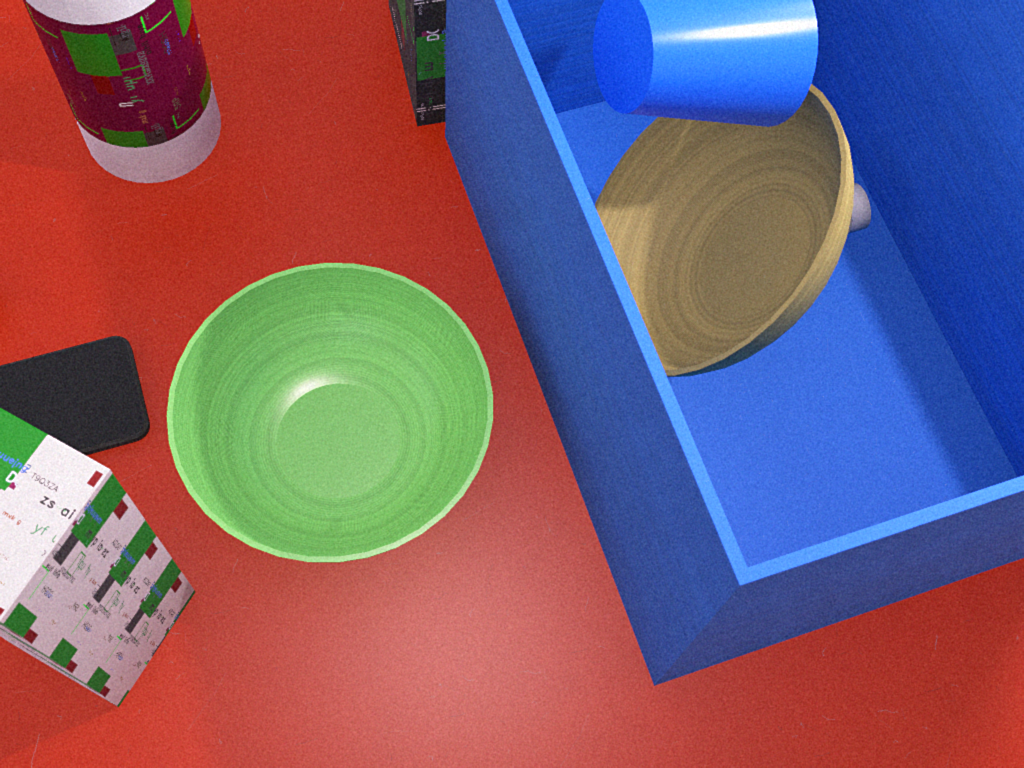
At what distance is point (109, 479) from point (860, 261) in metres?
0.502

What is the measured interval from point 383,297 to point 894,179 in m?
0.332

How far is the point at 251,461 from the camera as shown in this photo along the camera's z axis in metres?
0.740

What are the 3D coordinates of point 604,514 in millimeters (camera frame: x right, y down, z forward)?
(51, 72, 706)

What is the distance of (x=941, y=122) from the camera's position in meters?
0.737

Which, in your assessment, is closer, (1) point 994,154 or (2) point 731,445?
(1) point 994,154

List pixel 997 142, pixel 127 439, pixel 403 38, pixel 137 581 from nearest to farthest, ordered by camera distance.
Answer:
pixel 137 581 < pixel 997 142 < pixel 127 439 < pixel 403 38

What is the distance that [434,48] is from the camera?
2.550 feet

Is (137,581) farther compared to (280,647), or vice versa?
(280,647)

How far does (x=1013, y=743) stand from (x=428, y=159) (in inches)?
19.65

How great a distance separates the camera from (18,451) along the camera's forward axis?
52.9cm

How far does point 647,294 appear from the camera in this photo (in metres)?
0.732

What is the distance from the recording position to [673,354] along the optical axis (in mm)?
695

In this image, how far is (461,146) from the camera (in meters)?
0.801

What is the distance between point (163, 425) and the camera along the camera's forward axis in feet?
2.475

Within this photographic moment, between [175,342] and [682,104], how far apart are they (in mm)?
345

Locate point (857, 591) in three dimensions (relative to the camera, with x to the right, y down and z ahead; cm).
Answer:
(17.3, 10.4, 63.9)
